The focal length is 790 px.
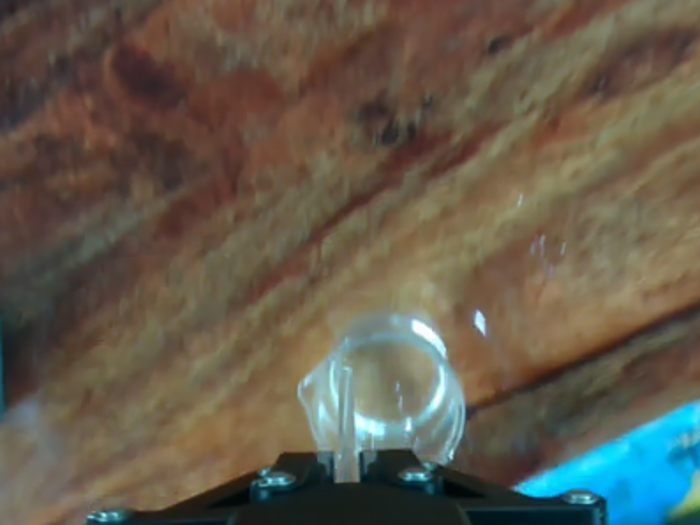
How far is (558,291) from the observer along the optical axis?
1.768ft

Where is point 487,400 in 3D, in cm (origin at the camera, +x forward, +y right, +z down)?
(55.0, 9.5, 9.6)

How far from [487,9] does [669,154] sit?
15.2cm

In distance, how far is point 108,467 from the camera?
0.57m

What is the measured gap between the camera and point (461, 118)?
52.6 cm

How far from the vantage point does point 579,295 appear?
539mm

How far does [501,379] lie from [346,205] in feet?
0.53

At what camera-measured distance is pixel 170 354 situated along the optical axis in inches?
21.84

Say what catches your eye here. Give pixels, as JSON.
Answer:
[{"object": "beaker", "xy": [381, 390]}, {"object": "glass rod", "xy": [344, 421]}]

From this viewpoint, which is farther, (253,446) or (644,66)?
(253,446)

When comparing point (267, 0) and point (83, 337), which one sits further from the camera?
point (83, 337)

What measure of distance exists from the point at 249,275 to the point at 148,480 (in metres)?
0.16

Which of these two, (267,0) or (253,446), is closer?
(267,0)

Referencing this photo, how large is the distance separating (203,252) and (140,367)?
9.3 cm

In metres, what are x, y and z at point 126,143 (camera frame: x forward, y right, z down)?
(0.536, -0.150, -0.080)

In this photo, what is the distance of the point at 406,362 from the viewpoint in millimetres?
536

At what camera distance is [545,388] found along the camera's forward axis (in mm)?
548

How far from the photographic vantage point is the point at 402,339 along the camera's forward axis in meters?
0.54
